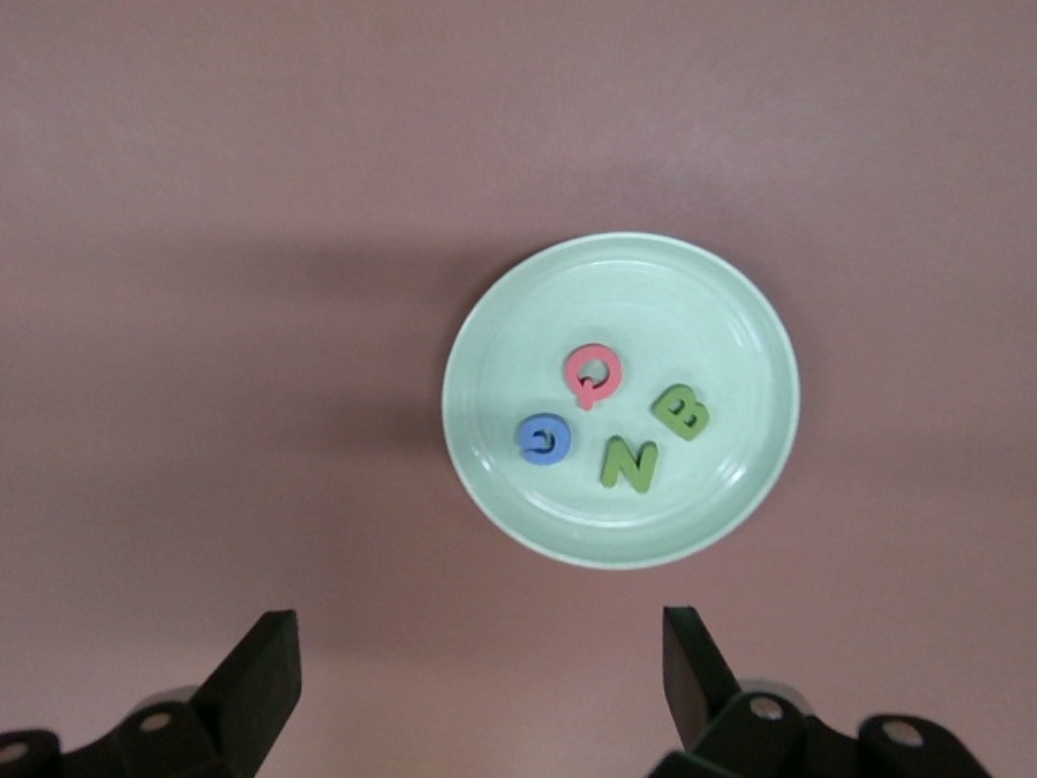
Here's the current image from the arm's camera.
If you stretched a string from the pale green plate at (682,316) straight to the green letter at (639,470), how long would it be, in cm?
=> The distance is about 9.4 cm.
